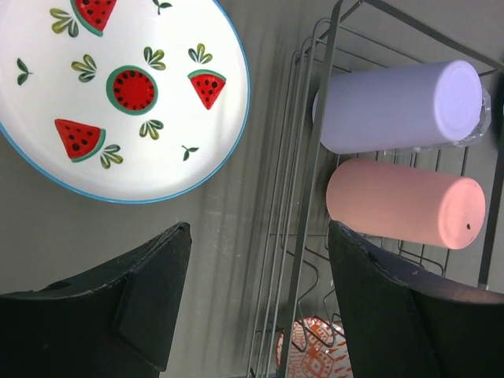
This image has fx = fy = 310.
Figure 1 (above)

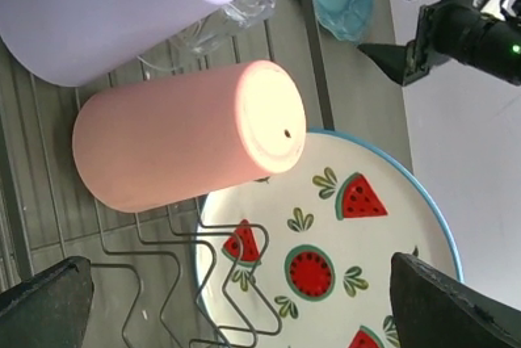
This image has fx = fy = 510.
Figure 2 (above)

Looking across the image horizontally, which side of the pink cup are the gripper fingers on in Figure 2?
right
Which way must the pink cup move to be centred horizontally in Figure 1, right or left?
left
